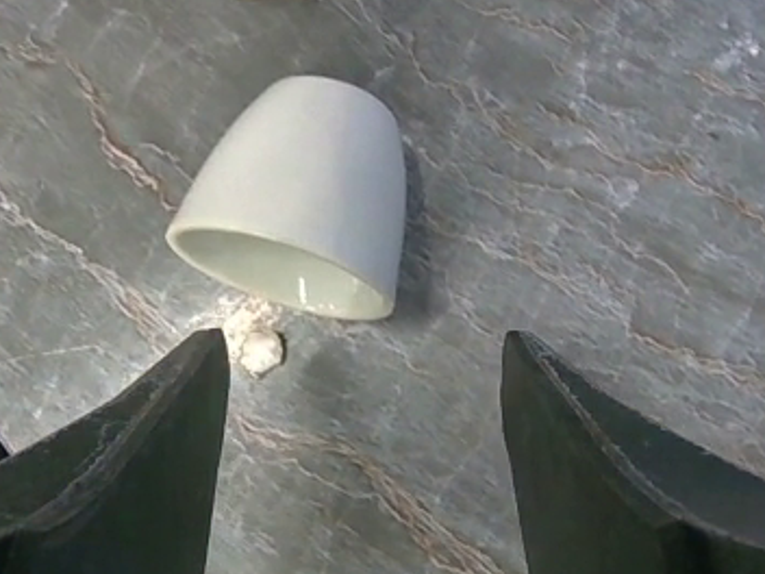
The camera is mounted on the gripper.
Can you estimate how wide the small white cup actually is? About 3.9 cm, judging by the image.
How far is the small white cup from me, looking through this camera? Approximately 14.6 cm.
